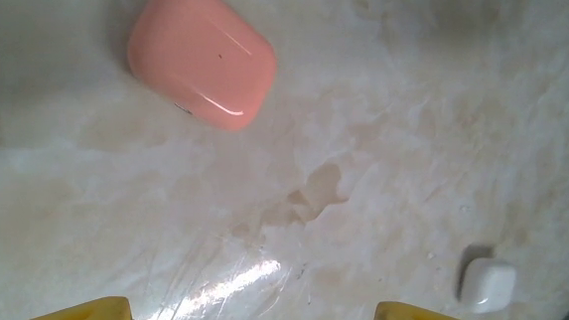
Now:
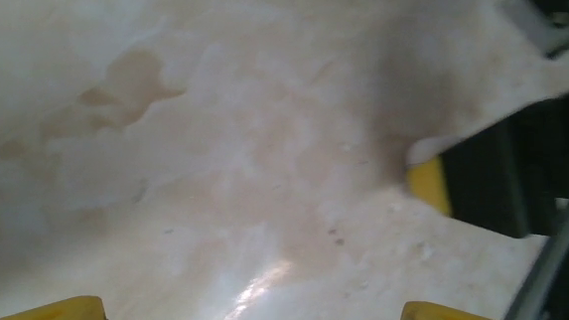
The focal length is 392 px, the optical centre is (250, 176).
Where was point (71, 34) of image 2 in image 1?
[295, 147]
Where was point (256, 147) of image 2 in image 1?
[377, 248]
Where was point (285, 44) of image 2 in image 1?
[418, 168]
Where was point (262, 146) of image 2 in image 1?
[380, 247]
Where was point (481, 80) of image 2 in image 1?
[536, 211]
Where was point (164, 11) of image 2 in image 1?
[353, 135]
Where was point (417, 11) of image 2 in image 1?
[511, 149]
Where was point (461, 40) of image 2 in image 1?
[533, 176]
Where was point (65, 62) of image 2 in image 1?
[286, 168]
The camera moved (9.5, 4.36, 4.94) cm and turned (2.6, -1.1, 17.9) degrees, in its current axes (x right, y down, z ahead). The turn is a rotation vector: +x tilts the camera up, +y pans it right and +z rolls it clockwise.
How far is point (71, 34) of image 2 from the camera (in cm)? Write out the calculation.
In image 1: (295, 147)
Lens distortion: small
Corrected for the turn = (295, 147) rotated by (-2.6, 1.1, -17.9) degrees = (294, 151)
Disparity in x = 294 - 71 = 223 px
Pixels from centre = 294 - 250 = 44 px
Depth = (focal length * move right - pixels from centre * move ahead) / disparity = (392 * 9.5 - 44 * 4.94) / 223 = (3724 - 217.36) / 223 = 3506.64 / 223 = 15.7 cm
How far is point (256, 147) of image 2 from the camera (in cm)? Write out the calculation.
In image 1: (377, 248)
Lens distortion: small
Corrected for the turn = (377, 248) rotated by (-2.6, 1.1, -17.9) degrees = (405, 222)
Disparity in x = 405 - 256 = 149 px
Pixels from centre = 405 - 250 = 155 px
Depth = (focal length * move right - pixels from centre * move ahead) / disparity = (392 * 9.5 - 155 * 4.94) / 149 = (3724 - 765.7) / 149 = 2958.3 / 149 = 19.9 cm
